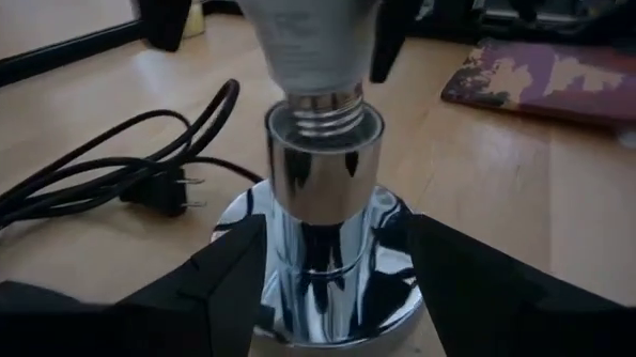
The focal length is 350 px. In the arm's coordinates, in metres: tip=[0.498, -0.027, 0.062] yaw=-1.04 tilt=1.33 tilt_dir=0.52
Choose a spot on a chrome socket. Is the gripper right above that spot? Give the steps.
Chrome socket: pixel (323, 174)
Spot straight below the gripper: (326, 318)
Gap right in the image ≈ -0.005 m
Gap up in the image ≈ 0.006 m
Image right, in the arm's axes = (cos(yaw), sin(yaw)) = (cos(-1.04), sin(-1.04)) = (0.506, -0.862)
Image up, in the arm's axes = (-sin(yaw), cos(yaw)) = (0.862, 0.506)
Move = gap right × image right + gap up × image up = -0.005 × (0.506, -0.862) + 0.006 × (0.862, 0.506) = (0.003, 0.007) m
Target = tip + move = (0.498, -0.027) + (0.003, 0.007) = (0.501, -0.020) m
Length of the move = √(0.003² + 0.007²) = 0.008 m
Lined up (within 0.02 m)? 0.008 < 0.02, so yes
